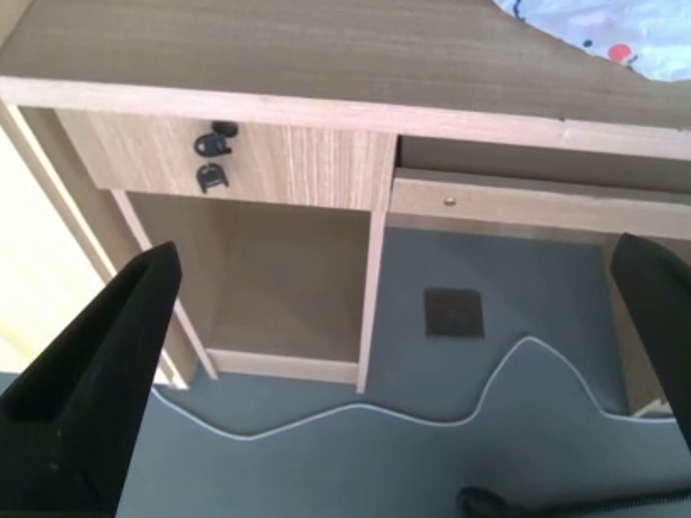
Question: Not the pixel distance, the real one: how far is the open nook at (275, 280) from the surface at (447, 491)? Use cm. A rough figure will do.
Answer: Just about 49 cm.

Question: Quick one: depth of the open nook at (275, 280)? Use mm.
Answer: Roughly 1050 mm.

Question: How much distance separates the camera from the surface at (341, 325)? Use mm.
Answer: I'd estimate 1003 mm.

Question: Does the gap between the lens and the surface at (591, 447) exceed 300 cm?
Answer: no

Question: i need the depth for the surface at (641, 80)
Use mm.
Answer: That's 465 mm.

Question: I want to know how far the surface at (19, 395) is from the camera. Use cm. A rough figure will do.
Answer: 8 cm.

